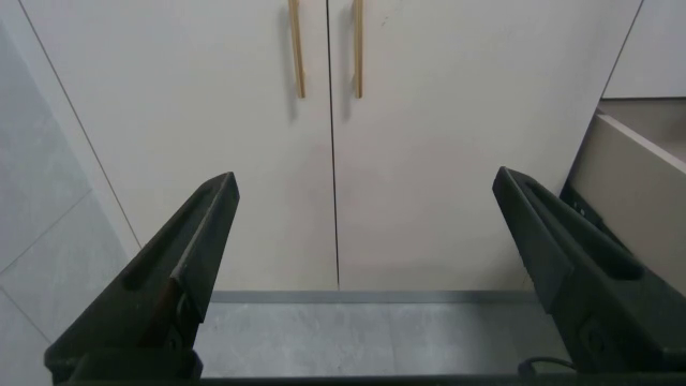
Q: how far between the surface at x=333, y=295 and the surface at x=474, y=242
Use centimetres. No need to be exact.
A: 38 cm
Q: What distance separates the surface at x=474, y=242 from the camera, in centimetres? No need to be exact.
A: 70 cm
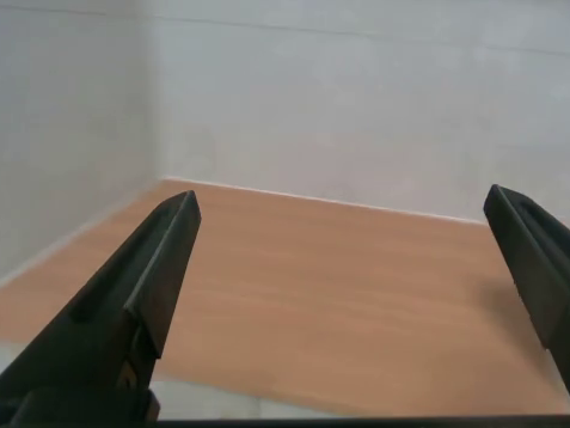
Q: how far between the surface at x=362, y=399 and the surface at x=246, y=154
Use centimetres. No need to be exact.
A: 67 cm
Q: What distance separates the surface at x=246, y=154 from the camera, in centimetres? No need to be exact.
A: 98 cm
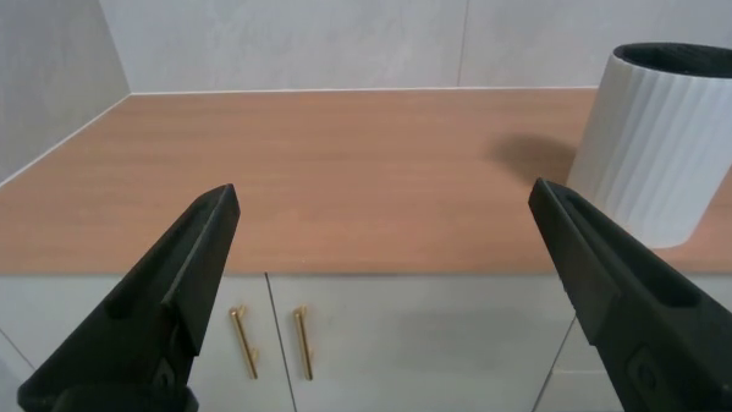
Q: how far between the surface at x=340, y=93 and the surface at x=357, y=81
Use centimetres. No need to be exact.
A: 6 cm
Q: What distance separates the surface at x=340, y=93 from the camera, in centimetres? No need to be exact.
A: 88 cm
